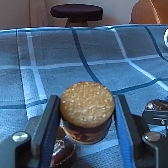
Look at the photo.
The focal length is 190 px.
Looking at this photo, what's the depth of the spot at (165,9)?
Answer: 126.6 cm
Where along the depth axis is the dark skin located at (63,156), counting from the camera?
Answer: 17.3 cm
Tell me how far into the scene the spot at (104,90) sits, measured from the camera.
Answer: 12.2 cm
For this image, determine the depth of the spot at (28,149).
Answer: 8.0 cm
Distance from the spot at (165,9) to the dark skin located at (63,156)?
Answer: 140.3 cm
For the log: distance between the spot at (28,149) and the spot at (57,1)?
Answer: 259.1 cm
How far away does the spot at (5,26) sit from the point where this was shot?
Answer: 179.5 cm
